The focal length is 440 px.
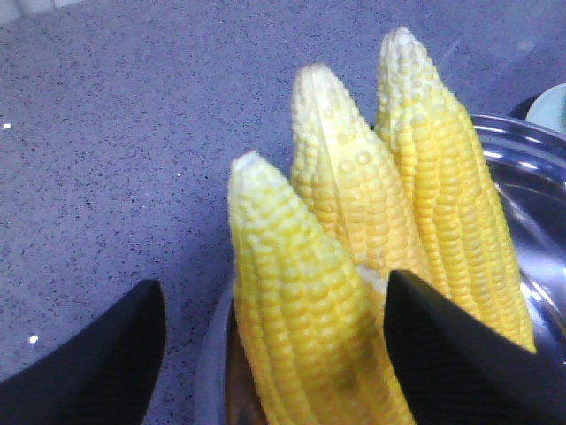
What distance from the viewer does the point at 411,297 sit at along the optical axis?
10.1 cm

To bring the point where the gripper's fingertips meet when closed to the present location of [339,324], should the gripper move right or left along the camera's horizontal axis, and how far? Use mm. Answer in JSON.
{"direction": "right", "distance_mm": 18}

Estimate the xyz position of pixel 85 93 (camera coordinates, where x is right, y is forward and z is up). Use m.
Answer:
(-0.152, 0.358, 0.081)

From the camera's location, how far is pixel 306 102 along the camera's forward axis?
0.504 ft

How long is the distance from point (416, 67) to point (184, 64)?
264 mm

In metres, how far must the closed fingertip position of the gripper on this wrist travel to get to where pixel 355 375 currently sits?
0.03

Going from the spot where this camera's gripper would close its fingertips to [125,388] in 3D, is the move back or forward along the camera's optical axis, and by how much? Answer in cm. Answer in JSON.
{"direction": "back", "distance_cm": 3.6}

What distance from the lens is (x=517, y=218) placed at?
245mm

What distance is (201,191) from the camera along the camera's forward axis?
1.084ft

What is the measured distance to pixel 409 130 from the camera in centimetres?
17.3

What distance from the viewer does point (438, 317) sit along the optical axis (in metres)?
0.09

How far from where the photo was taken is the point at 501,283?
191 millimetres

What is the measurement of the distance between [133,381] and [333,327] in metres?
0.05

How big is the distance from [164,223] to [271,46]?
207 mm

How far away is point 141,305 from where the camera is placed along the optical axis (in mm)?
99

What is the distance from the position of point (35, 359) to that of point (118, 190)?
0.12 metres

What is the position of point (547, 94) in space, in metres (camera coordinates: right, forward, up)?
(0.251, 0.404, 0.090)

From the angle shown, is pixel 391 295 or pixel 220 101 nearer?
pixel 391 295

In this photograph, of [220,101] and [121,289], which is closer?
[121,289]

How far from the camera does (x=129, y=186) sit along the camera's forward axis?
1.063 ft

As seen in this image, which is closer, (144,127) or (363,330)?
(363,330)

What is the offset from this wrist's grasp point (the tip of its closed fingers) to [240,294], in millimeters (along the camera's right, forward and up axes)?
(-9, 6, 1)

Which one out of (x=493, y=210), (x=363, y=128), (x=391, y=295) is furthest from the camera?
(x=493, y=210)

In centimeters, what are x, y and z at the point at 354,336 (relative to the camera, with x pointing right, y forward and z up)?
(2.2, 12.2, -3.9)

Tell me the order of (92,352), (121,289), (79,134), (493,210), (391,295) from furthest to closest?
1. (79,134)
2. (121,289)
3. (493,210)
4. (391,295)
5. (92,352)

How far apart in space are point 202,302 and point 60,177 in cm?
13.9
